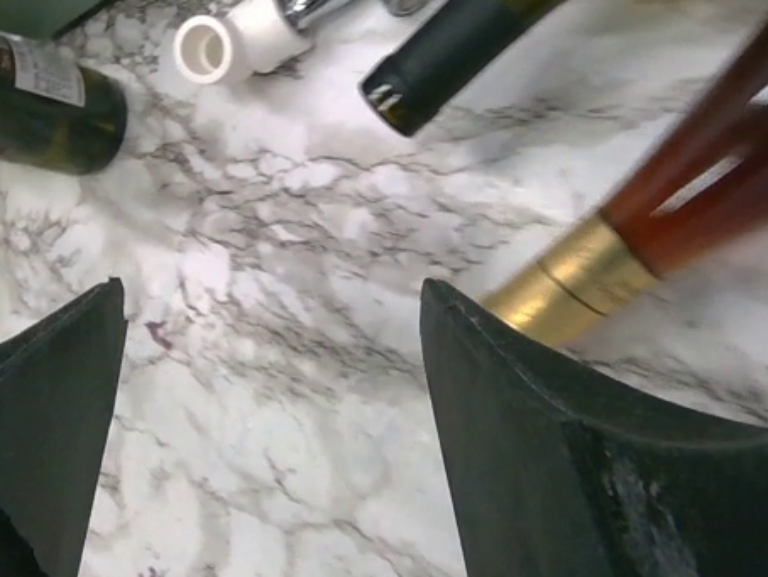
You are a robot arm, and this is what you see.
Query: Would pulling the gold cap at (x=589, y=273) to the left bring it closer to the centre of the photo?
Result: Yes
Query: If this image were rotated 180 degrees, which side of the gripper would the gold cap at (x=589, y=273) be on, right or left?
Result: Left
